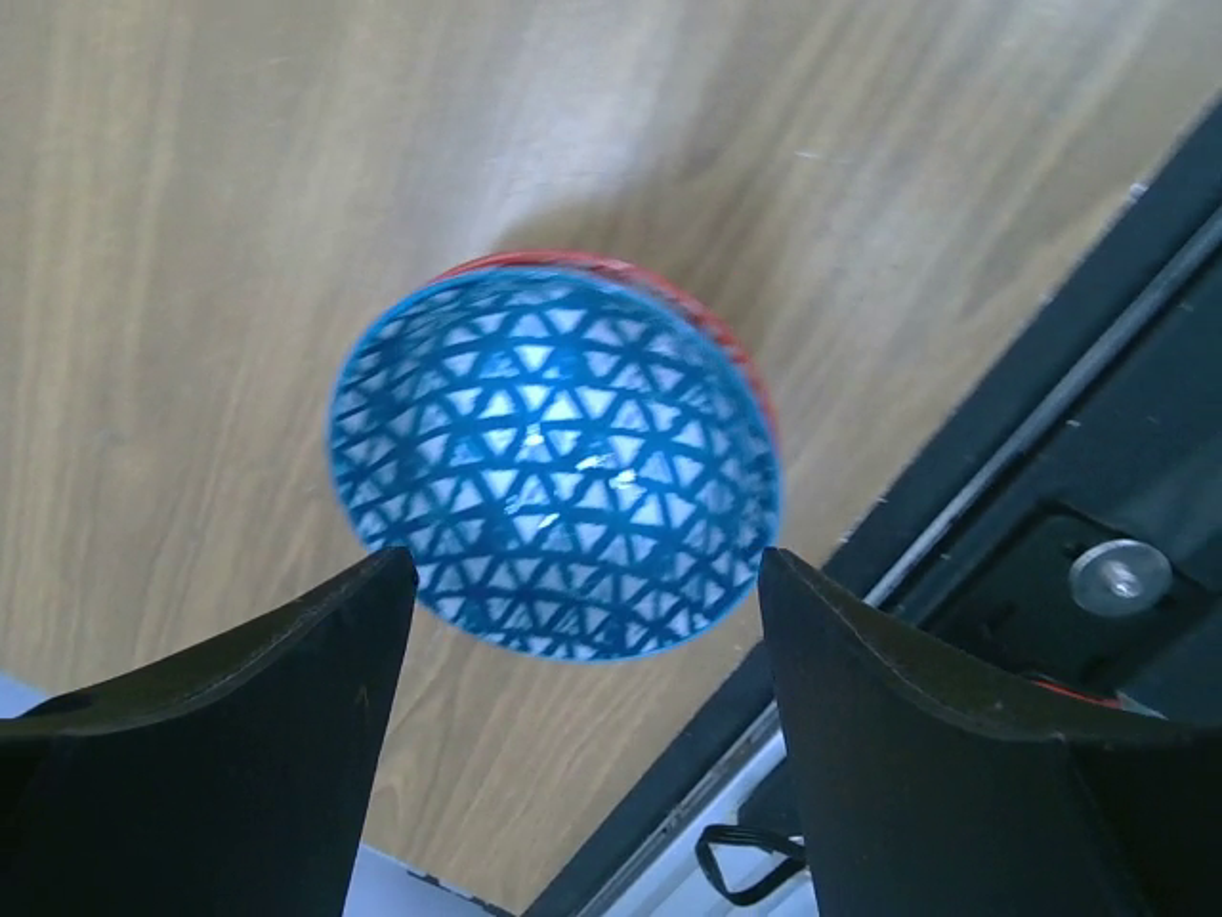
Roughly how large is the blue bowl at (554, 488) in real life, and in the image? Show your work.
Real span ~ 11.5 cm
Edge pixels: (333, 468), (774, 448)
Span in the image = sqrt((774 - 333)**2 + (468 - 448)**2) = 441 px
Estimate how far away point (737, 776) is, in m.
0.33
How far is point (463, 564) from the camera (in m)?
0.23
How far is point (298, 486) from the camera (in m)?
0.29
